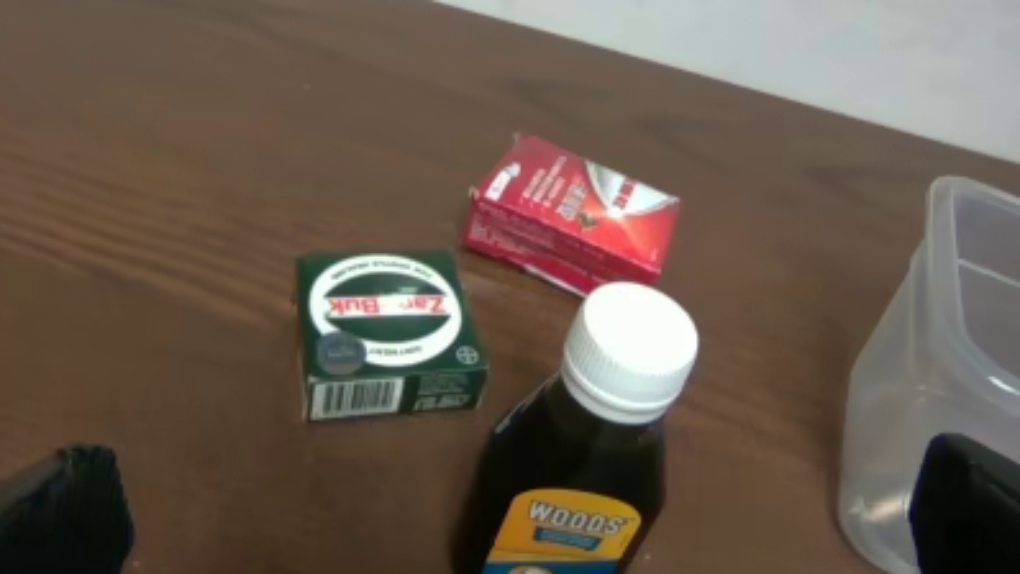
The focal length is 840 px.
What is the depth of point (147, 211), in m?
0.36
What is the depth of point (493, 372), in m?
0.33
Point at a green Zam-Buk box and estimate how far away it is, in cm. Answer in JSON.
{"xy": [395, 362], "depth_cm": 28.7}
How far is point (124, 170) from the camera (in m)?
0.38
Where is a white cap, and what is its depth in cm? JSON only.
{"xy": [634, 339], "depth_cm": 19.5}
